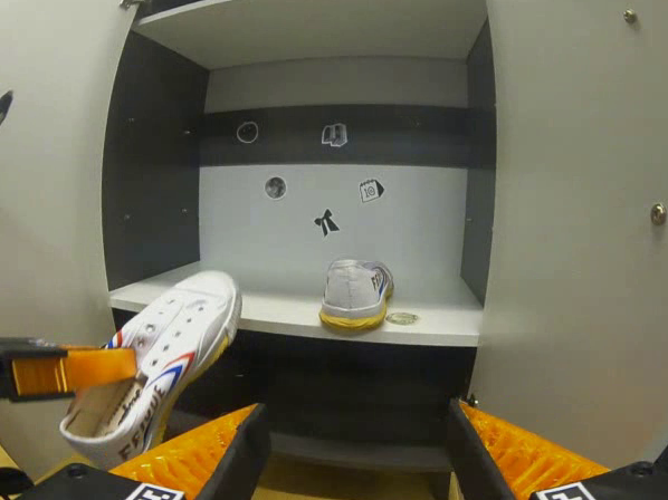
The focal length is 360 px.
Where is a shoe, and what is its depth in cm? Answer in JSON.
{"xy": [360, 278], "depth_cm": 34.9}
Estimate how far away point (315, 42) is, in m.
0.479
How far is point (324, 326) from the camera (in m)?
0.366
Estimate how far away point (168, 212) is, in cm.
53.3
